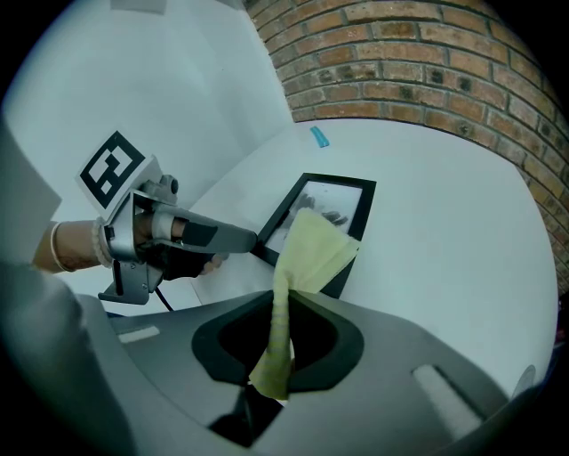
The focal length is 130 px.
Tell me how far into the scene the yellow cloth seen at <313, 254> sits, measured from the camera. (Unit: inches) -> About 4.7 inches.
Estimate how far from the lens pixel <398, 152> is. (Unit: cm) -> Depth: 18.5 centimeters.
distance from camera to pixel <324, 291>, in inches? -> The camera is 4.7 inches from pixel <324, 291>.
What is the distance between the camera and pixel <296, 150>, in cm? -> Approximately 30.7 centimeters.
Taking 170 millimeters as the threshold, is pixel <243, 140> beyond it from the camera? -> Yes.
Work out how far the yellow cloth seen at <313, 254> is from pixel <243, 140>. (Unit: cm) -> Close to 45.2 centimeters.
